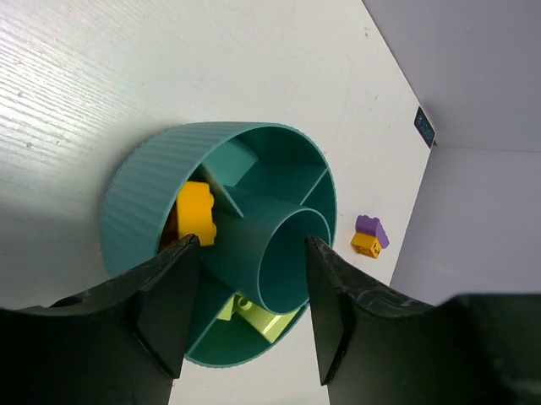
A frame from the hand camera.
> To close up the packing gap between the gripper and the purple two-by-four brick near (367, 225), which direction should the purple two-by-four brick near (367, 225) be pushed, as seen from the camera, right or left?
Left.
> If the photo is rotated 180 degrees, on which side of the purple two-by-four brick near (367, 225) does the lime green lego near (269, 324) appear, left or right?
Right.
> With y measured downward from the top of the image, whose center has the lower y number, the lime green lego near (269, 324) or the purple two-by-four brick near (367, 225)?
The purple two-by-four brick.
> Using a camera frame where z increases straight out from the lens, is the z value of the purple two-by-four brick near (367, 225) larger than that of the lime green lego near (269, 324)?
Yes.
